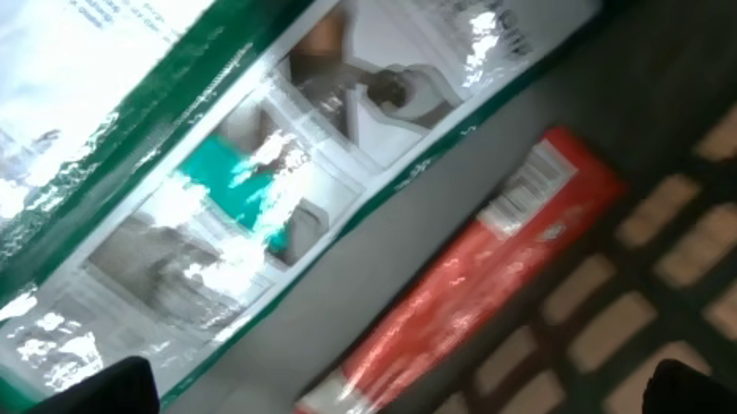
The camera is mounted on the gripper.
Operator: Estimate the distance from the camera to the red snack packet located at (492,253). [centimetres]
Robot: ~21.3 cm
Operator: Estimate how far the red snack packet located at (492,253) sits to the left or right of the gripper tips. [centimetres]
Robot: 4.0 cm to the right
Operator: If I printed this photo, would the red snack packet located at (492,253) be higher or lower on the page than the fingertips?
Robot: higher
